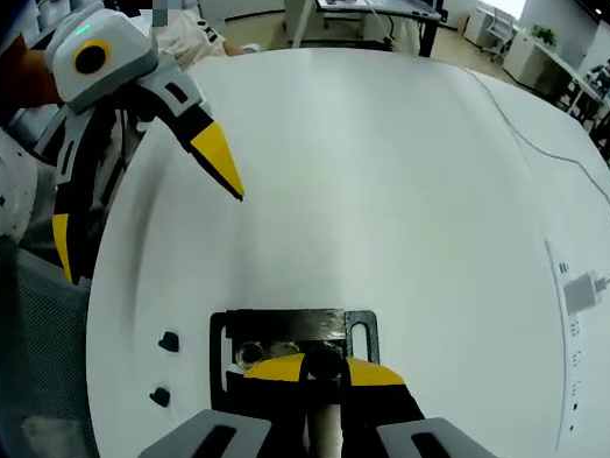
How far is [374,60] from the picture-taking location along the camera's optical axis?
0.39 m

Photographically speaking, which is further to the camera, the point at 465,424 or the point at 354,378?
the point at 465,424

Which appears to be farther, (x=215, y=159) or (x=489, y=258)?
(x=489, y=258)

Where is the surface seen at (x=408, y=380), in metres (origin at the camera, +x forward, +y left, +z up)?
(0.161, -0.083, -0.123)

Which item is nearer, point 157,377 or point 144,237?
point 157,377

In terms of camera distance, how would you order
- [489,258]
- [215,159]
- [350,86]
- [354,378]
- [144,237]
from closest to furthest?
[354,378] → [215,159] → [489,258] → [144,237] → [350,86]

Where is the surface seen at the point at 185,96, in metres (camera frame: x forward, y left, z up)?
(0.133, 0.080, 0.088)

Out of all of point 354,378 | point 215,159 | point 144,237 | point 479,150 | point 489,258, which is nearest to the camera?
point 354,378

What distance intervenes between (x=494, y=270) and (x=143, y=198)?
0.41 metres

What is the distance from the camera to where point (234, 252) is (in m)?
0.22

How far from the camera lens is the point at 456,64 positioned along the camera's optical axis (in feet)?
5.87

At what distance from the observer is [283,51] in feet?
1.36

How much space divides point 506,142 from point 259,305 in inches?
16.84

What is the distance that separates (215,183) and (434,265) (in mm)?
240

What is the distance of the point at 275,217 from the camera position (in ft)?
0.77

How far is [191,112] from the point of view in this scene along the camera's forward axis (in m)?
0.13

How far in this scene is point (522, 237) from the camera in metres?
0.21

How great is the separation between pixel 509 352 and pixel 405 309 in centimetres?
13.0

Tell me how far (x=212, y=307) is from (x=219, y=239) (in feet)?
0.21

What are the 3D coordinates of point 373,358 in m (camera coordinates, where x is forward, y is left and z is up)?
(0.168, -0.052, -0.101)

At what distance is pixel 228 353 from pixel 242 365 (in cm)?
5.3

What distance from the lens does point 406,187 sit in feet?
0.80

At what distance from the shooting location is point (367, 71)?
1.188ft
